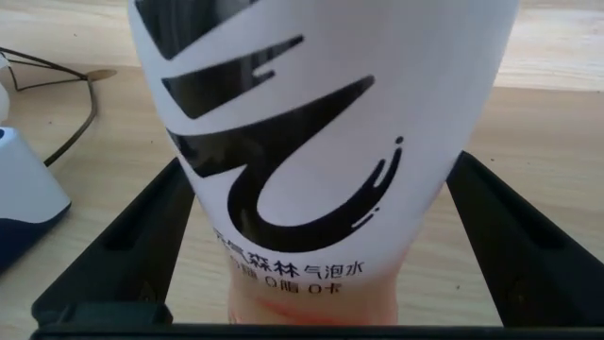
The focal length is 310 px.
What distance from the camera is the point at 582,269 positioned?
0.07 m

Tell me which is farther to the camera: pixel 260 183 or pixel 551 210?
pixel 551 210

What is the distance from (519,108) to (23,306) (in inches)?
17.09

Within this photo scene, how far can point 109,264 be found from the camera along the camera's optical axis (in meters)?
0.07

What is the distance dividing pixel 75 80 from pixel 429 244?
0.49m

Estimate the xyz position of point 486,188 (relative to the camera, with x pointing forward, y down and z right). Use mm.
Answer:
(95, 6, 57)

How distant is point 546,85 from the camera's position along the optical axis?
0.36 metres

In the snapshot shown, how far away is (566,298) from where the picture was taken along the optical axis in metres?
0.07

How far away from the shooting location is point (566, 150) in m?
0.26

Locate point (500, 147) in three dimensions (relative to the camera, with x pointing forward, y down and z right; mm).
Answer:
(270, -18, 176)

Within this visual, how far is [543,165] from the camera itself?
0.25m

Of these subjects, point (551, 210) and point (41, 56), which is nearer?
point (551, 210)

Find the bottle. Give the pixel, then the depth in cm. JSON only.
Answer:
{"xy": [311, 123], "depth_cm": 5.2}

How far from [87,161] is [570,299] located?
32.6 cm

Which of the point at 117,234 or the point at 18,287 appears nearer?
the point at 117,234

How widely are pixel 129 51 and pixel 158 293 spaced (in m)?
0.49

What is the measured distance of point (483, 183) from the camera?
0.10 meters

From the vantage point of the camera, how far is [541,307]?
0.07m
